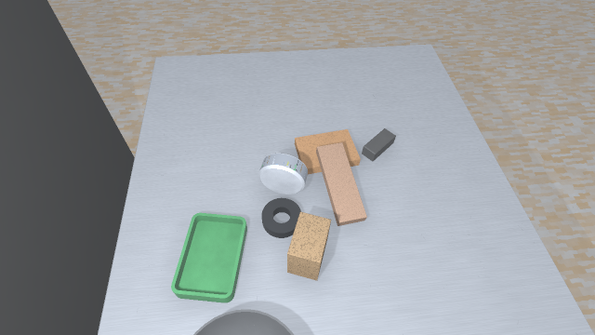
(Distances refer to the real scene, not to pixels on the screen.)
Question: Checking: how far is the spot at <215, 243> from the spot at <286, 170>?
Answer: approximately 172 mm

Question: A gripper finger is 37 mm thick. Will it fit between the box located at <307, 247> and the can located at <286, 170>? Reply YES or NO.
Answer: YES

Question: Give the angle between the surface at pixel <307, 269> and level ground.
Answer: approximately 90 degrees

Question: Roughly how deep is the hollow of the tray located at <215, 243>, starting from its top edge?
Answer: approximately 19 mm

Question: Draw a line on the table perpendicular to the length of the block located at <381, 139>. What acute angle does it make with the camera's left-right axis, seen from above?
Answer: approximately 43 degrees

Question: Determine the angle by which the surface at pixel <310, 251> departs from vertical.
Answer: approximately 90 degrees

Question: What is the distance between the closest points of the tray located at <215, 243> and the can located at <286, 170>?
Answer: approximately 76 mm

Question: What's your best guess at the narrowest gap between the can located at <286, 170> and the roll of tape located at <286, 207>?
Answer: approximately 17 mm

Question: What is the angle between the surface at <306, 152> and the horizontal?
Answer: approximately 0 degrees

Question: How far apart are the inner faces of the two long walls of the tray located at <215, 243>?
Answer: approximately 83 mm

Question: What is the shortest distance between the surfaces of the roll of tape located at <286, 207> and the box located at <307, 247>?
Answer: approximately 5 mm

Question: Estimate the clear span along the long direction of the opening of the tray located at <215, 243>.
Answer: approximately 128 mm

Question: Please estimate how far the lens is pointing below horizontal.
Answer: approximately 53 degrees

